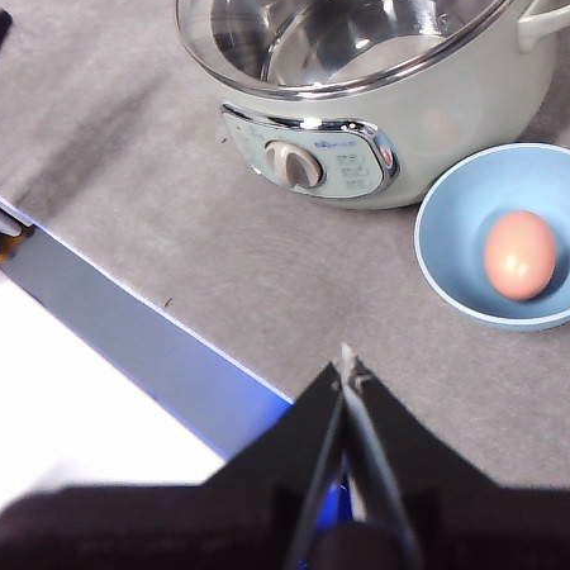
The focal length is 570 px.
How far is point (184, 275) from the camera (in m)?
0.453
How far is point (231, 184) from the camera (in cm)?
48.4
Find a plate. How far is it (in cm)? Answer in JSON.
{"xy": [450, 236], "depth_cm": 37.0}
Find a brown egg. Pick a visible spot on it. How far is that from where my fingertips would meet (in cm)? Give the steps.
Where the fingertips would meet: pixel (346, 374), depth ≈ 13.4 cm
Brown egg: pixel (521, 255), depth ≈ 34.0 cm
Forward = object depth - fingertip depth = 34.0 - 13.4 = 20.6 cm
Right of the fingertips ≈ 10.4 cm
Down from the fingertips ≈ -3.1 cm
Straight-line distance = √(forward² + right² + down²) = √(20.6² + 10.4² + (-3.1)²) = 23.3 cm
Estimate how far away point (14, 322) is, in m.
0.479
